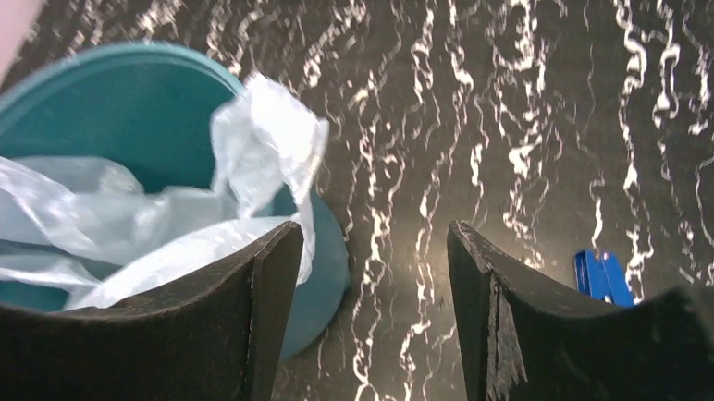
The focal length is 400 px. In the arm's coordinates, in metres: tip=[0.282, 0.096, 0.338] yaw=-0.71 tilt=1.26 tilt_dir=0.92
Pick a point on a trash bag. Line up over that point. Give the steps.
Trash bag: at (77, 207)
Going straight down, the gripper lands at: (436, 305)
Gap right in the image ≈ -0.220 m
Gap up in the image ≈ 0.047 m
Image right, in the arm's axes = (cos(yaw), sin(yaw)) = (cos(-0.71), sin(-0.71)) = (0.758, -0.652)
Image up, in the arm's axes = (-sin(yaw), cos(yaw)) = (0.652, 0.758)
Move = gap right × image right + gap up × image up = -0.220 × (0.758, -0.652) + 0.047 × (0.652, 0.758) = (-0.136, 0.179) m
Target = tip + move = (0.282, 0.096) + (-0.136, 0.179) = (0.146, 0.275) m
Distance to move = √((-0.136)² + 0.179²) = 0.225 m
Lined up before the move (within 0.02 m)? 0.225 ≥ 0.02, so no
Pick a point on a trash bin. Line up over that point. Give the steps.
Trash bin: at (121, 103)
Going straight down, the gripper lands at: (436, 305)
Gap right in the image ≈ -0.221 m
Gap up in the image ≈ 0.137 m
Image right, in the arm's axes = (cos(yaw), sin(yaw)) = (cos(-0.71), sin(-0.71)) = (0.758, -0.652)
Image up, in the arm's axes = (-sin(yaw), cos(yaw)) = (0.652, 0.758)
Move = gap right × image right + gap up × image up = -0.221 × (0.758, -0.652) + 0.137 × (0.652, 0.758) = (-0.078, 0.248) m
Target = tip + move = (0.282, 0.096) + (-0.078, 0.248) = (0.204, 0.344) m
Distance to move = √((-0.078)² + 0.248²) = 0.260 m
Lined up before the move (within 0.02 m)? 0.260 ≥ 0.02, so no
